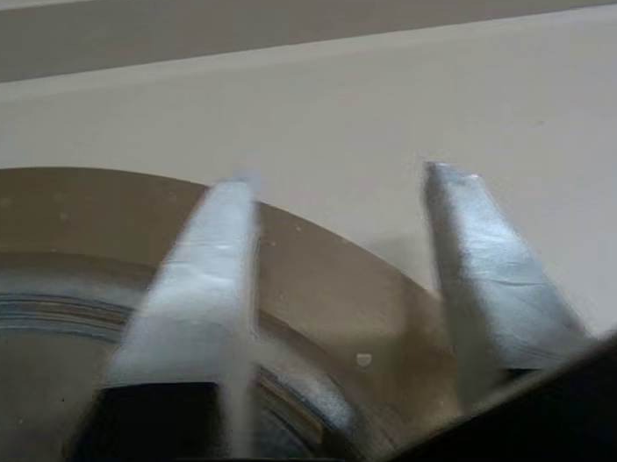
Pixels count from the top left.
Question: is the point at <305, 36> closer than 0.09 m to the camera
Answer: No

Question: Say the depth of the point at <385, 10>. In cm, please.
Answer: The camera is 20.9 cm from the point at <385, 10>.

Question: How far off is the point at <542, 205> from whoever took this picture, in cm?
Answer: About 18.3 cm from the camera.

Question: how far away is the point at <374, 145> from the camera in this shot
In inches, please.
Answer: The camera is 7.5 in from the point at <374, 145>.

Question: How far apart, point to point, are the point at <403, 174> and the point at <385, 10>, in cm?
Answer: 6.8 cm

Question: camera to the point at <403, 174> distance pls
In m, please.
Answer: I'd estimate 0.185 m.

